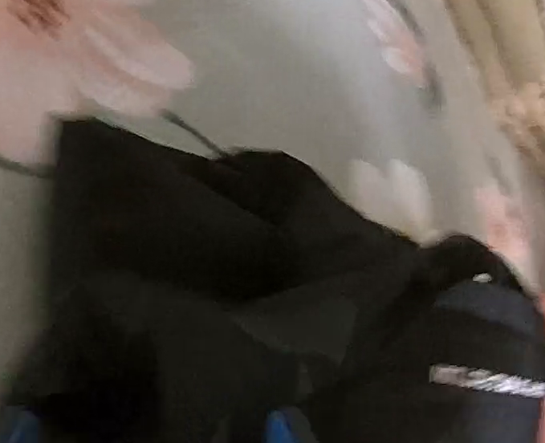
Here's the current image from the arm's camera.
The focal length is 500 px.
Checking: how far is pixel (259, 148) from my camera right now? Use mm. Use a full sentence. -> The range from the camera to pixel (259, 148) is 357 mm.
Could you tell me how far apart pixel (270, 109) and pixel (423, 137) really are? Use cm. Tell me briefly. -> Straight-line distance, pixel (270, 109) to pixel (423, 137): 29.3 cm.
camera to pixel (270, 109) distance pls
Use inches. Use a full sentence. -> From the lens, pixel (270, 109) is about 15.1 in away.
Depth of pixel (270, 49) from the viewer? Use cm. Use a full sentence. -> The camera is separated from pixel (270, 49) by 41.2 cm.
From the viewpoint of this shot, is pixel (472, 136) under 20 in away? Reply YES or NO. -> NO
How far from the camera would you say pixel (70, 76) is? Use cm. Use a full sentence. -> Relative to the camera, pixel (70, 76) sits at a depth of 25.8 cm.
